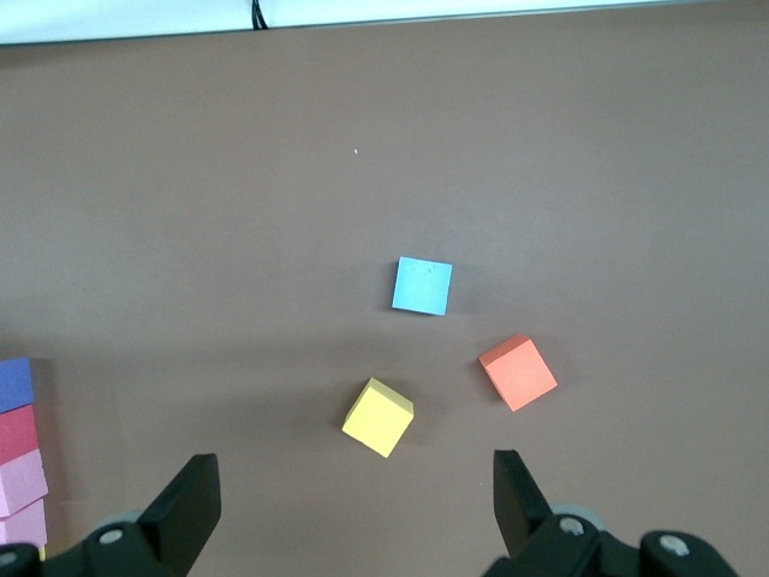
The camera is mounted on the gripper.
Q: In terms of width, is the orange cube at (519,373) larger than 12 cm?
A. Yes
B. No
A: B.
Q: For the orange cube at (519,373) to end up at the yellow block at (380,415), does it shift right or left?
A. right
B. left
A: B.
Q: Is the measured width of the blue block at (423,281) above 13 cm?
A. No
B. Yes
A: A.
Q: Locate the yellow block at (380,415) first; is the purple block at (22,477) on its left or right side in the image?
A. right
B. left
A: B.
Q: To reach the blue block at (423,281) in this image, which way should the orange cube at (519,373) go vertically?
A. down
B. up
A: B.
